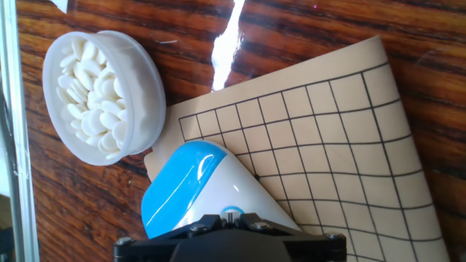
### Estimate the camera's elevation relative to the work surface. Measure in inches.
9.3 inches

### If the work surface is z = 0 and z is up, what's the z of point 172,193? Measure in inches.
1.5 inches

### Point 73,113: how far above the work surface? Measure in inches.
1.7 inches

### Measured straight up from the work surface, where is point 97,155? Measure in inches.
1.8 inches

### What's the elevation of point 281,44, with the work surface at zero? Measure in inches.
0.0 inches

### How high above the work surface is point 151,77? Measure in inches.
0.8 inches

